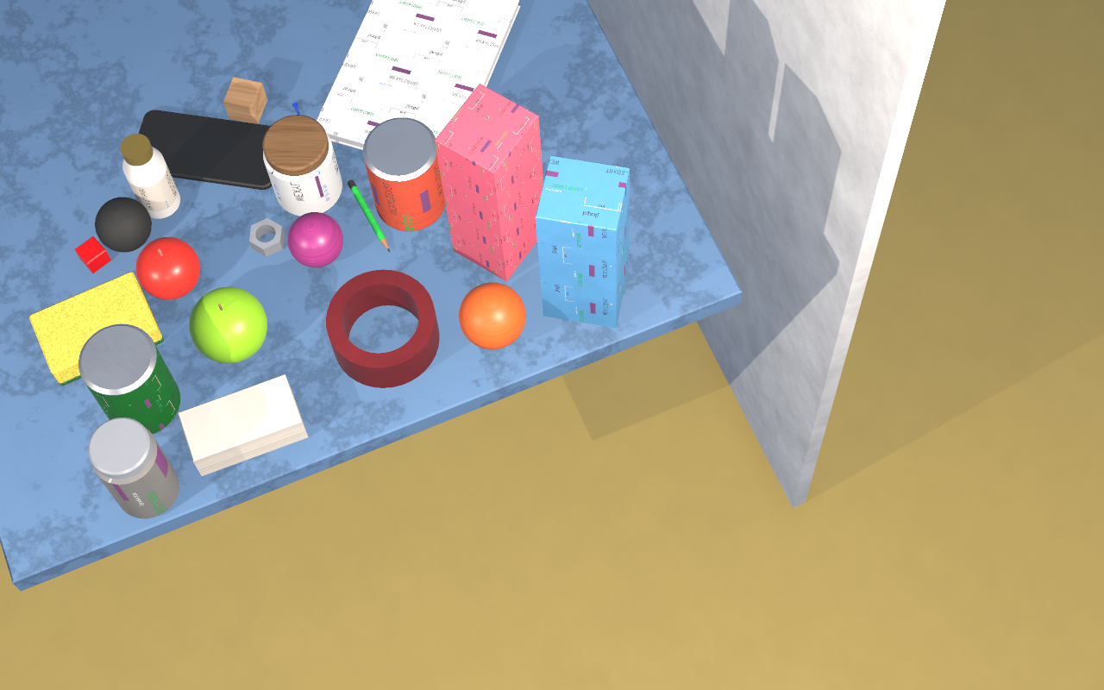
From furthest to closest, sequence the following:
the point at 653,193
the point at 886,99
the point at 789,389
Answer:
the point at 789,389 > the point at 653,193 > the point at 886,99

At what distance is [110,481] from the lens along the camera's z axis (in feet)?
5.341

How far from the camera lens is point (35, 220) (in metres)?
1.864

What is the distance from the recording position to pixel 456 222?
1766 mm

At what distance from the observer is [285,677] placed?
7.931 feet

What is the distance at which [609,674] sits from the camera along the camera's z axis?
7.891 feet

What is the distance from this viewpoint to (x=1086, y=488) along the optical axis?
8.190 feet

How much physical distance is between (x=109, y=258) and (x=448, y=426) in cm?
82.2

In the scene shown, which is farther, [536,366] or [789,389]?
[789,389]

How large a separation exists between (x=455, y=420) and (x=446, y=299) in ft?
2.556

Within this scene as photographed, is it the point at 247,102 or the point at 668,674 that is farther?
the point at 668,674

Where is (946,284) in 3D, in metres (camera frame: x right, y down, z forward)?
(0.586, -0.090, 2.640)

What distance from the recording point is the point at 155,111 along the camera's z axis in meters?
1.907

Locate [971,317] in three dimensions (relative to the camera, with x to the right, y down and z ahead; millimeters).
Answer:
(618, -40, 2615)

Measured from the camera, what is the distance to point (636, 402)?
257.5cm

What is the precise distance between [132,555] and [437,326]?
0.921 m

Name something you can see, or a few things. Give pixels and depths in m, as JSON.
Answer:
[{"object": "cube", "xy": [92, 254], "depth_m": 1.817}, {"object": "can", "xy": [129, 376], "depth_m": 1.662}]

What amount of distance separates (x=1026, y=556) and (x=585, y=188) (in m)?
1.130
